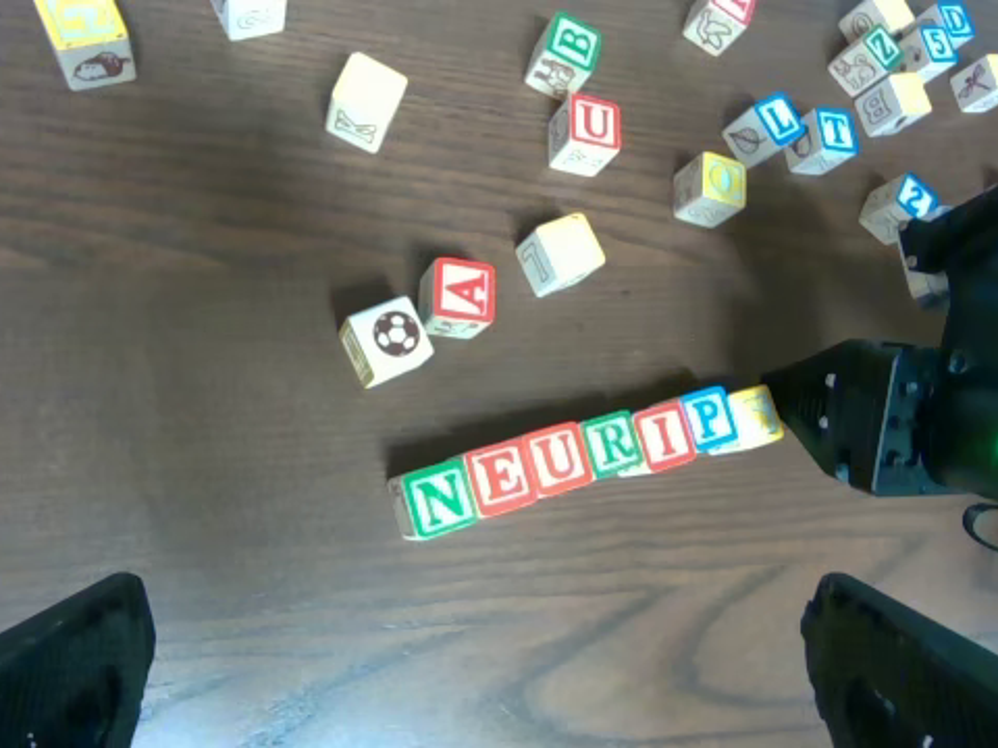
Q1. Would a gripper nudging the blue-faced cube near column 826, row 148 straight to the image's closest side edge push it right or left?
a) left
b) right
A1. b

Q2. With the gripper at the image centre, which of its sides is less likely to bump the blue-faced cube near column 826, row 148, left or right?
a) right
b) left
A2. b

